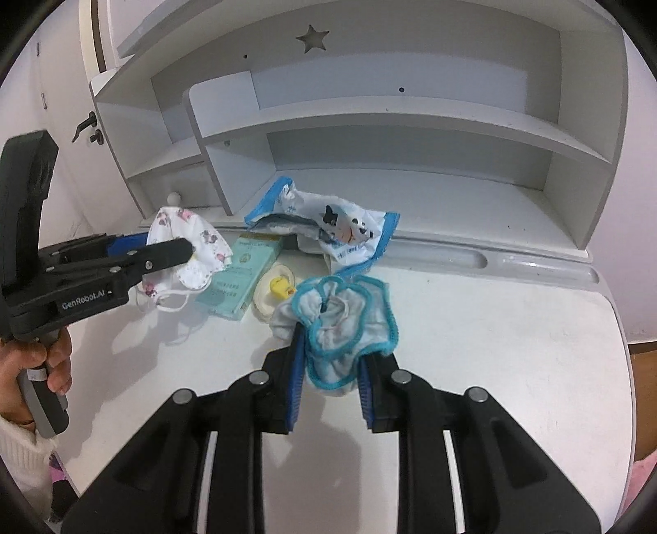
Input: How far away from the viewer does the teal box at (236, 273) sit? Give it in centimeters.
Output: 23.2 cm from the camera.
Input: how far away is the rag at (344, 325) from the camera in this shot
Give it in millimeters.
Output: Depth: 104 mm.
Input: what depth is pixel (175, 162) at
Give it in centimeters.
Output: I'd say 28.8 cm.
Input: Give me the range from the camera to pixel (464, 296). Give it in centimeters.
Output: 19.3 cm from the camera.
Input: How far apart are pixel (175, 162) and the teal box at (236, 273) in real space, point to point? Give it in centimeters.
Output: ~21.4 cm
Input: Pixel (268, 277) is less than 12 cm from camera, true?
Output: No
